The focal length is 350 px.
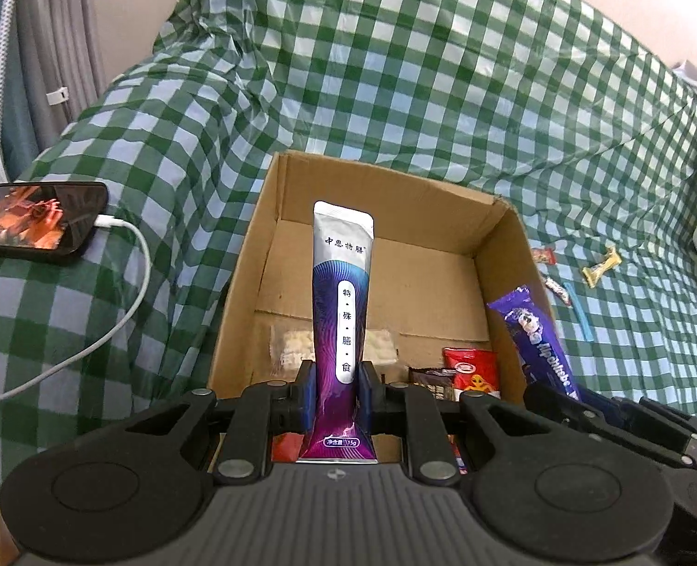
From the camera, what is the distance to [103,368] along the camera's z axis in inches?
7.83

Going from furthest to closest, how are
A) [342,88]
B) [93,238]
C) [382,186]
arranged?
[342,88] → [382,186] → [93,238]

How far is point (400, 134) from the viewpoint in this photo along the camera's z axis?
53.0cm

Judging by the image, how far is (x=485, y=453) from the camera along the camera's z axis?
0.069m

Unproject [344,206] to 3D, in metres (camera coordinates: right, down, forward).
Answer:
(-0.004, -0.086, 0.380)

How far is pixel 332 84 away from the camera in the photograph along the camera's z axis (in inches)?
19.22

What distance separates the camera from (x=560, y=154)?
1.646 feet

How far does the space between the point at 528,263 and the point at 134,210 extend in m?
0.376

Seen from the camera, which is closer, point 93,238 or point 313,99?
point 93,238

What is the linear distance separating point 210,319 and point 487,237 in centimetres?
33.3

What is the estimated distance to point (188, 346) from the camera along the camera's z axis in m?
0.312

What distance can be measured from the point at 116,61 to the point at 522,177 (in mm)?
968

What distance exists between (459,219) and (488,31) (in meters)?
0.358

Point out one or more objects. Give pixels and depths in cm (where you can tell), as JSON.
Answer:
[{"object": "dark packet", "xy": [434, 379], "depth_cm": 30.6}, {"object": "open cardboard box", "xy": [386, 185], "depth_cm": 35.6}, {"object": "charging phone", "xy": [39, 222]}]

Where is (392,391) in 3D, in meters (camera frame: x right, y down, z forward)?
(0.014, 0.034, 0.103)

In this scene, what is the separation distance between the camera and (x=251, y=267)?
0.930ft

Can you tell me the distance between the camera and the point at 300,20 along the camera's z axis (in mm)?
415

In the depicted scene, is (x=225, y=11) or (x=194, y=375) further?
(x=225, y=11)
